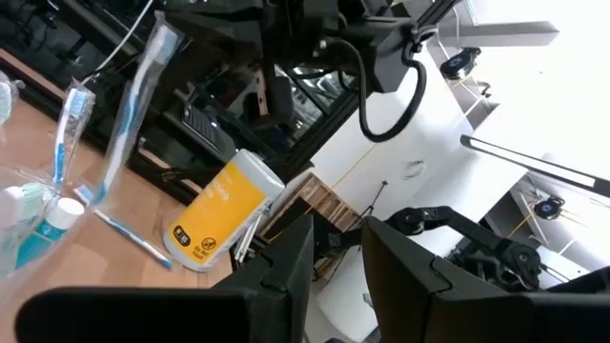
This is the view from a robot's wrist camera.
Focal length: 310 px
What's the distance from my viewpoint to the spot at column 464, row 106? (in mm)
3504mm
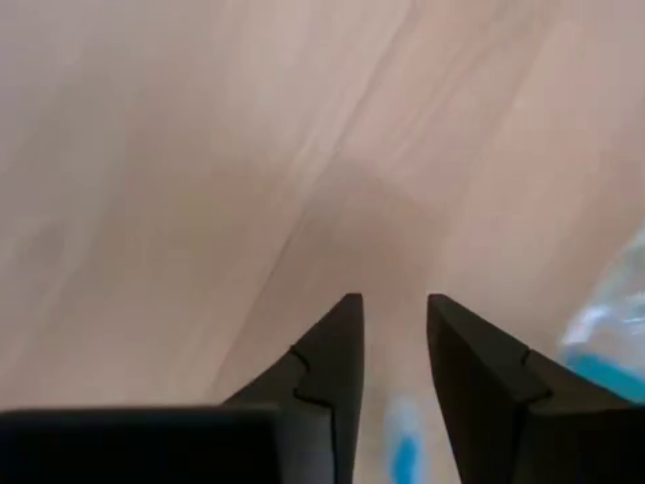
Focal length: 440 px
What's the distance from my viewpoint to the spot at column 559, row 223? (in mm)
147mm
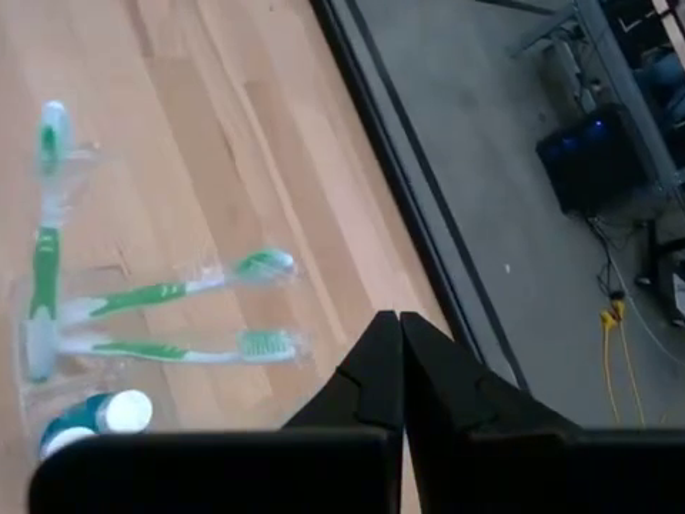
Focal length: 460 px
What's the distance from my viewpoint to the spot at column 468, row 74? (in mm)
2558mm
